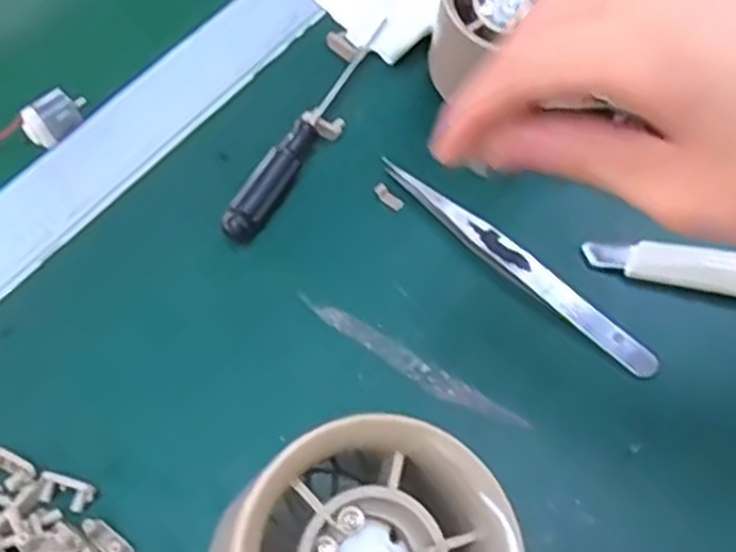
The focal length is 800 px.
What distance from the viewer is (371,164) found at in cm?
33.7

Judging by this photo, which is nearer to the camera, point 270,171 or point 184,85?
point 270,171

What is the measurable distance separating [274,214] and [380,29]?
0.366ft

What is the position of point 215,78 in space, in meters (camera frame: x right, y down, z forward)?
(-0.072, -0.093, 0.376)

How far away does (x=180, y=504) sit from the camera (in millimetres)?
265

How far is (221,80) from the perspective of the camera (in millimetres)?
375

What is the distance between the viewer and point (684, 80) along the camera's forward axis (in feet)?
0.620

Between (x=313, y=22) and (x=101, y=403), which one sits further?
(x=313, y=22)

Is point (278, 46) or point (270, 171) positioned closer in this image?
point (270, 171)

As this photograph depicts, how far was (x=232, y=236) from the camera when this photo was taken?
0.317 meters

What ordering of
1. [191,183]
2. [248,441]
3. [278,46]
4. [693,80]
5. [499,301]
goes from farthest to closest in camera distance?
1. [278,46]
2. [191,183]
3. [499,301]
4. [248,441]
5. [693,80]

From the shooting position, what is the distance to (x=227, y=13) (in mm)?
399

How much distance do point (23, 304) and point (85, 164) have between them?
0.068m

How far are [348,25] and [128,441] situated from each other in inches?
8.67

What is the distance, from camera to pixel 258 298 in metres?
0.308

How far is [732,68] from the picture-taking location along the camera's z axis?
185 mm

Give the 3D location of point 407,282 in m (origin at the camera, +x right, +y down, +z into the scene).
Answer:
(0.015, 0.003, 0.310)

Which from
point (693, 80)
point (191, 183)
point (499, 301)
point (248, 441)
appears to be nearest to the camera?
point (693, 80)

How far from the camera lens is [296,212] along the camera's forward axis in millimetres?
329

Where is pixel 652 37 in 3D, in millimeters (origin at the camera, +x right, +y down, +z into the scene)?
(67, -56, 188)

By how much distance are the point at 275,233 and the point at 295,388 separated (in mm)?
69

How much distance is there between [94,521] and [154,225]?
0.405 ft

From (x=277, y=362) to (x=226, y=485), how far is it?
0.157 feet
